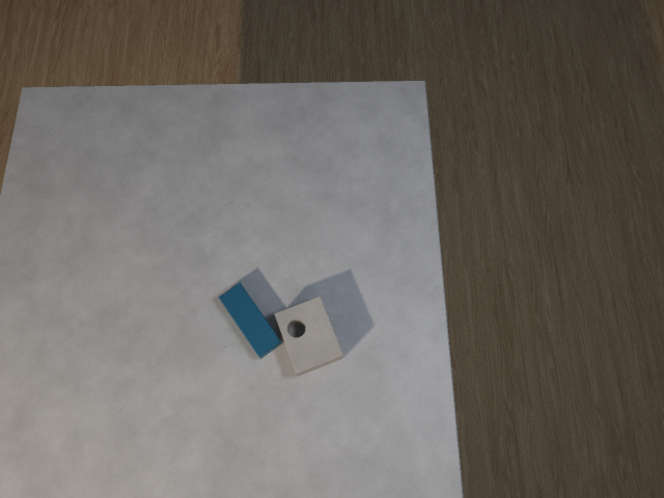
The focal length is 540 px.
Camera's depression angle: 71°
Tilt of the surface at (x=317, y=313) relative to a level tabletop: 0°
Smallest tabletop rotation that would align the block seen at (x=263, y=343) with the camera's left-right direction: 54°
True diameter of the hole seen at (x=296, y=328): 3 centimeters
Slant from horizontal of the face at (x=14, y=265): 0°
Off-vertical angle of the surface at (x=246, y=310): 90°
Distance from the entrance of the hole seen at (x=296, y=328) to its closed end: 3 centimeters
